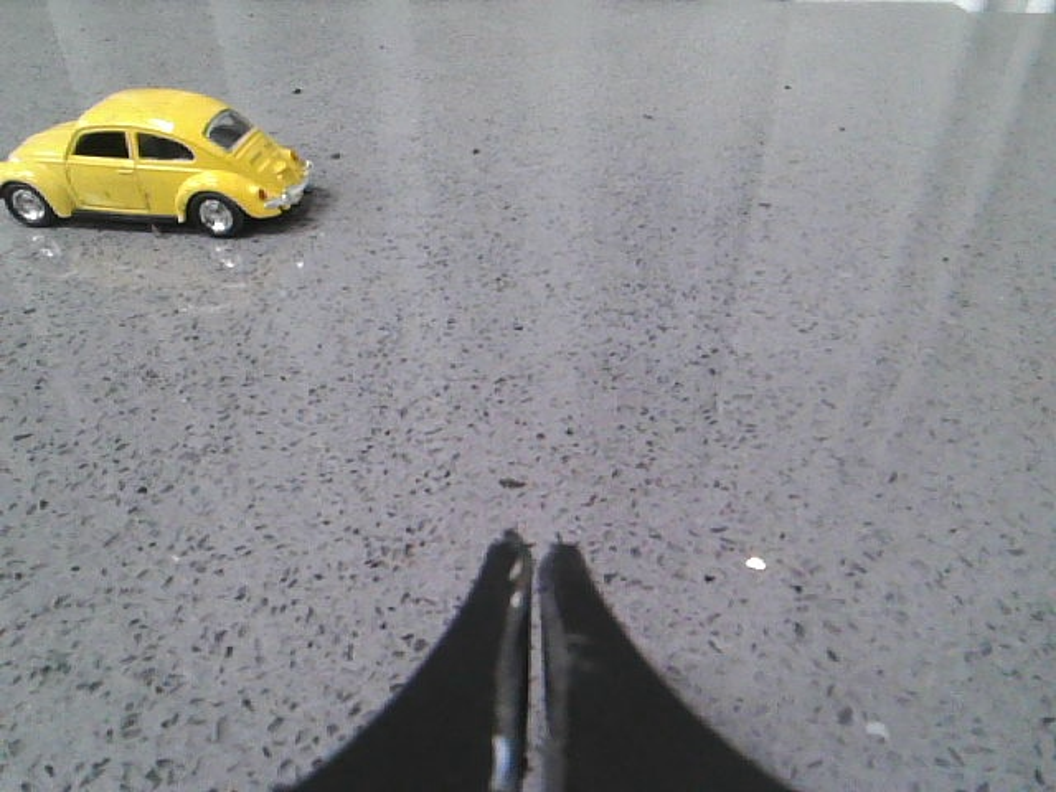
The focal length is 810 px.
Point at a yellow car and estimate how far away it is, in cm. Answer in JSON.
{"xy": [155, 152], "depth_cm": 27.9}
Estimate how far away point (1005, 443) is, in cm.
20.4
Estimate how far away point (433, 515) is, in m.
0.182
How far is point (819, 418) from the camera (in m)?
0.210
